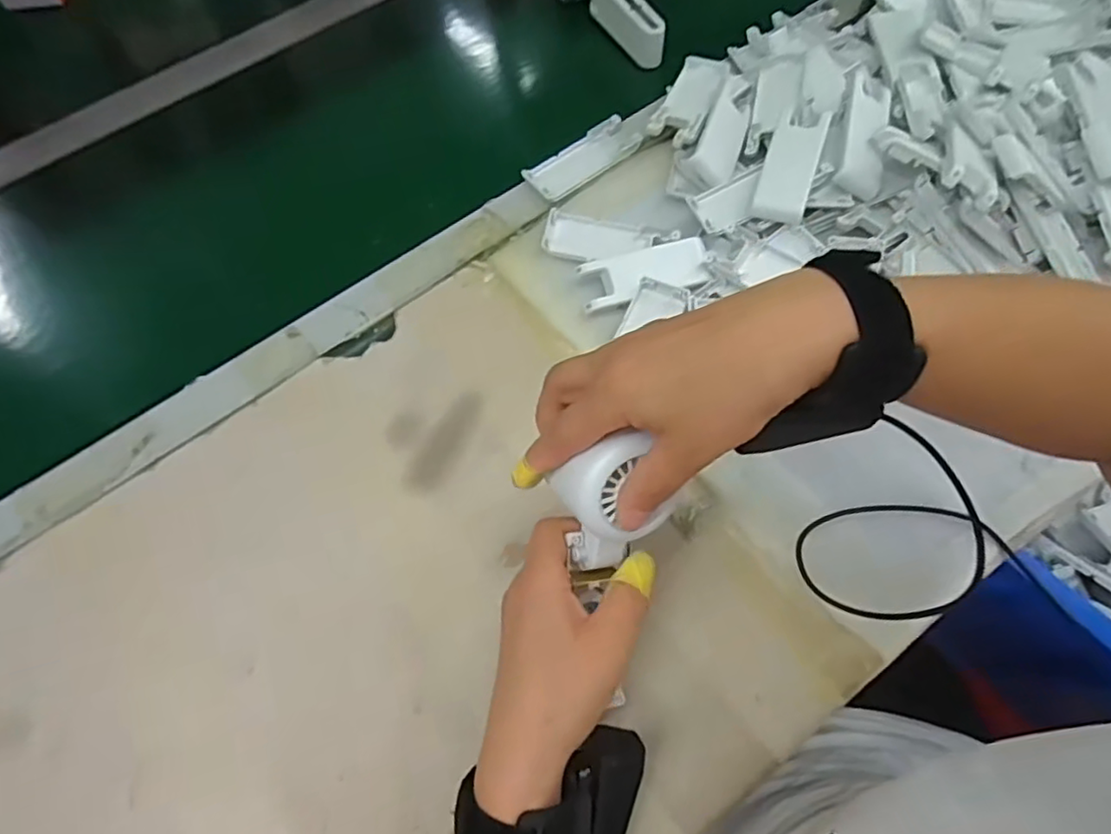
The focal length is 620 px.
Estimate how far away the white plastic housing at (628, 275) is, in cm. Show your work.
Endpoints: (578, 275), (703, 244)
Physical size: about 9.9 cm
Size in pixels = sqrt((703 - 578)^2 + (275 - 244)^2) = 129 px
Distance from the camera = focal length * physical size / size in pixels = 620 * 9.9 / 129 = 47.6 cm
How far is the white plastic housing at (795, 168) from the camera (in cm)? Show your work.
Endpoints: (825, 112), (791, 224)
Physical size: about 9.1 cm
Size in pixels = sqrt((825 - 791)^2 + (224 - 112)^2) = 117 px
Distance from the camera = focal length * physical size / size in pixels = 620 * 9.1 / 117 = 48.2 cm
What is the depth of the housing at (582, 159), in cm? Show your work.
Endpoints: (534, 188), (632, 128)
Physical size: about 10.2 cm
Size in pixels = sqrt((632 - 534)^2 + (188 - 128)^2) = 115 px
Distance from the camera = focal length * physical size / size in pixels = 620 * 10.2 / 115 = 55.0 cm
